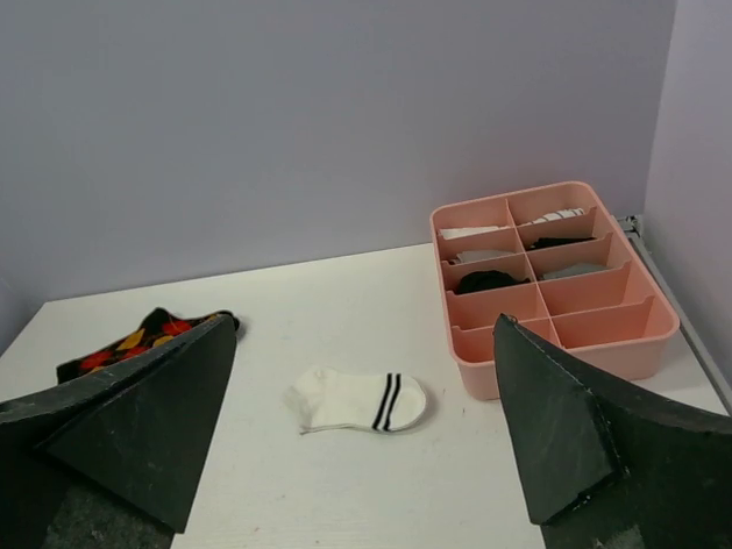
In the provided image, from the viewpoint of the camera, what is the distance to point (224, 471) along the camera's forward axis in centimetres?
55.7

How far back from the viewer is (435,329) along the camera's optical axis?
2.087ft

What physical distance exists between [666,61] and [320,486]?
26.38 inches

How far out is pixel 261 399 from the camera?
62.5 cm

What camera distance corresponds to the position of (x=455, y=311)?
588 millimetres

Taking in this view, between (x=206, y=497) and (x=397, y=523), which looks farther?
(x=206, y=497)

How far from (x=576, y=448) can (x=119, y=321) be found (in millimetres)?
898

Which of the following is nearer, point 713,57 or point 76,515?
point 76,515

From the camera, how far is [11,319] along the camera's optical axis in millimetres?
932

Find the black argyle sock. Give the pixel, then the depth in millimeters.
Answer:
(142, 336), 764 millimeters

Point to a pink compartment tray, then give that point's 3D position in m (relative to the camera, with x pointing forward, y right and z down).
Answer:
(631,342), at (0.470, 0.279, 0.072)

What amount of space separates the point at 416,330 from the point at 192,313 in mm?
401

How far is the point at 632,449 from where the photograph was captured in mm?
67

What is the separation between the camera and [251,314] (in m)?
0.759

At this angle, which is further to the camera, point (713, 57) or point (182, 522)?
point (713, 57)

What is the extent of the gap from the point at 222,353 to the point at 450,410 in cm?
44.6

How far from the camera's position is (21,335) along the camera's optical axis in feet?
2.910

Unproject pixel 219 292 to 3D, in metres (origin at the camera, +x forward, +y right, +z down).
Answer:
(0.827, -0.263, 0.032)

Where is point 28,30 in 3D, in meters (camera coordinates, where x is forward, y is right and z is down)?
(0.598, -0.438, -0.317)
